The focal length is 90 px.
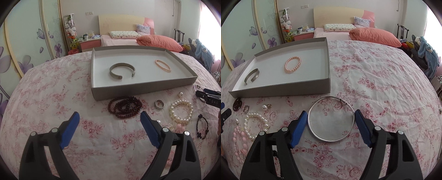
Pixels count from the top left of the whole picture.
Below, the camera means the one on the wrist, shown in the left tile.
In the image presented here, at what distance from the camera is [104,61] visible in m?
0.263

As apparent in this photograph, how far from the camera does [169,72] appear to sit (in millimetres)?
220

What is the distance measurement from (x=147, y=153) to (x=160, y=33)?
9.898 feet

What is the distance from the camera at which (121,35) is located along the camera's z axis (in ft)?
4.785

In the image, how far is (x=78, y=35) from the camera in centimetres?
168.8

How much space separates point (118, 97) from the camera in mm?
164

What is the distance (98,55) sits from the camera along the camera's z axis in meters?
0.289

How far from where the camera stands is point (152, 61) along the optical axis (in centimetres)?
26.2

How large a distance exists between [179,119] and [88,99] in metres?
0.186

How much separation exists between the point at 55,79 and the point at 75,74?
0.066m

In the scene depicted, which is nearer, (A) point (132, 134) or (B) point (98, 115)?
(A) point (132, 134)

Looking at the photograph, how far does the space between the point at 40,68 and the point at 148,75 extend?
1.444ft

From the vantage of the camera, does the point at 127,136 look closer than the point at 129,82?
Yes

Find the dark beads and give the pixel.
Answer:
(125, 109)

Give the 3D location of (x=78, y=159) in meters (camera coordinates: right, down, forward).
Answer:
(-0.048, 0.103, 0.088)

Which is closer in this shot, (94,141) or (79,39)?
(94,141)

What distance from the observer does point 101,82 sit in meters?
0.195

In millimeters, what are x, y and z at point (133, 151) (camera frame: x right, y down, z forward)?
(34, 89, 97)
